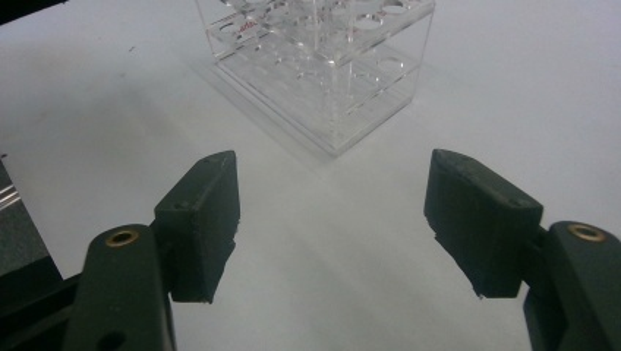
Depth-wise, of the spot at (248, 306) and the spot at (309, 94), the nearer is the spot at (248, 306).
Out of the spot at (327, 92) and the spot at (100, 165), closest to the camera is the spot at (327, 92).
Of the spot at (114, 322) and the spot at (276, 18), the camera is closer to the spot at (114, 322).
